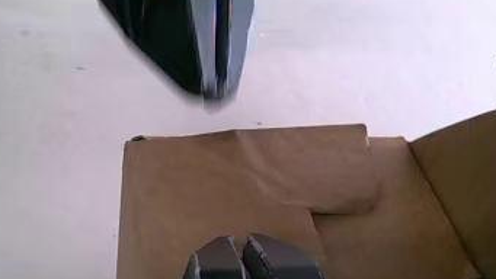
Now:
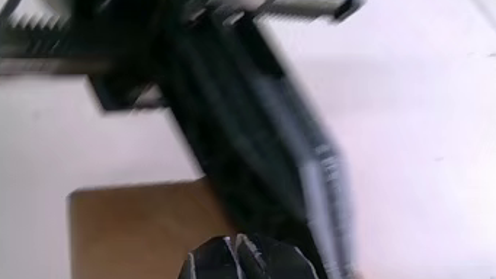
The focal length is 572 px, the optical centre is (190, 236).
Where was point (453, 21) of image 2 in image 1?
out of view
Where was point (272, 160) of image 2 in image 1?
moved
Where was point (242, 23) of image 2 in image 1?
moved
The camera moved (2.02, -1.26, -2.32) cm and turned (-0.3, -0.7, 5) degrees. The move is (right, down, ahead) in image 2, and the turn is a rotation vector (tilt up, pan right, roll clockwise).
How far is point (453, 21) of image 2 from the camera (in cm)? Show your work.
Match in image 1: out of view, so can't triangulate
Depth ~ 31.1 cm
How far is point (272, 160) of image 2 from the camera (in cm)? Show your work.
Match in image 1: it moved, so can't triangulate
Depth ~ 12.4 cm
